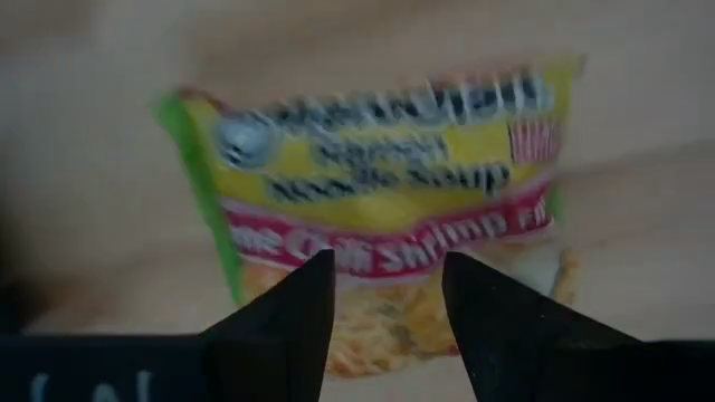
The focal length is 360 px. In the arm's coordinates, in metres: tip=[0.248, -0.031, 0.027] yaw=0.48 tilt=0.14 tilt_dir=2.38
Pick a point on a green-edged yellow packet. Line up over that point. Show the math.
Green-edged yellow packet: pixel (385, 212)
Going straight down, the gripper lands at: (391, 250)
Offset right in the image ≈ -0.002 m
Offset up in the image ≈ 0.014 m
Image right, in the arm's axes = (cos(yaw), sin(yaw)) = (cos(0.48), sin(0.48)) = (0.887, 0.462)
Image up, in the arm's axes = (-sin(yaw), cos(yaw)) = (-0.462, 0.887)
Move = offset right × image right + offset up × image up = -0.002 × (0.887, 0.462) + 0.014 × (-0.462, 0.887) = (-0.008, 0.011) m
New position = tip + move = (0.248, -0.031) + (-0.008, 0.011) = (0.240, -0.020) m
Distance to move = √((-0.008)² + 0.011²) = 0.014 m
Lined up already (within 0.02 m)? 0.014 < 0.02, so yes
